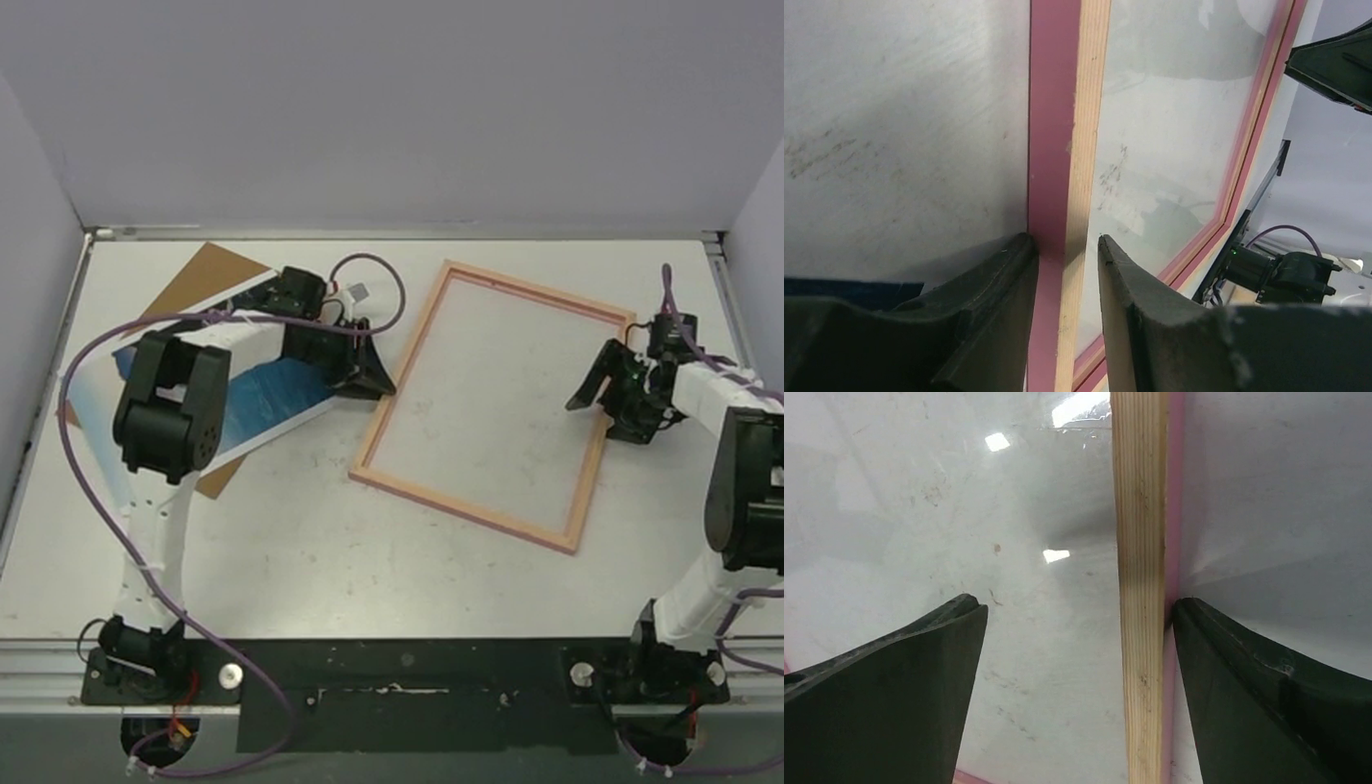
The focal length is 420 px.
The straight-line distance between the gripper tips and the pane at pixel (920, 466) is 9 cm.
